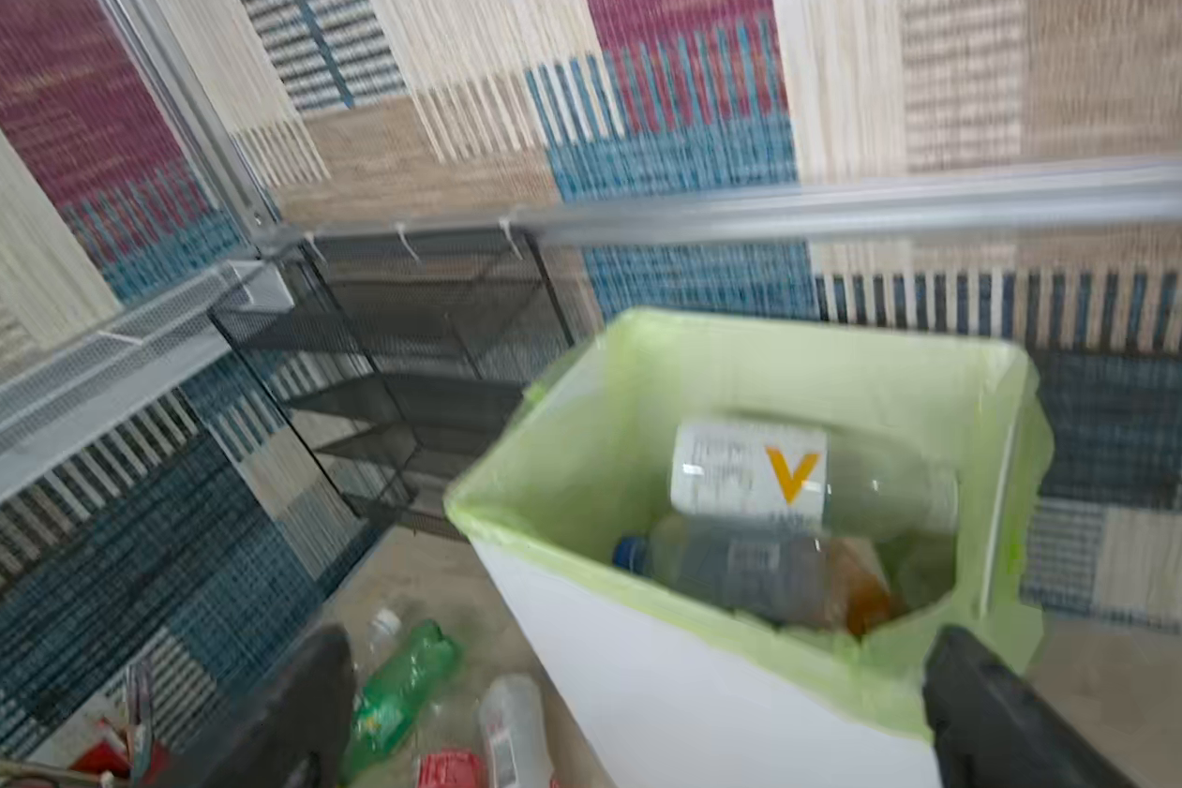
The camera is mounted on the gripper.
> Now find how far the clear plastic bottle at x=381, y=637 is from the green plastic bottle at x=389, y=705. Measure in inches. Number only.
5.2
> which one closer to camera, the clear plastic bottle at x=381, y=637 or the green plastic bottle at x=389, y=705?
green plastic bottle
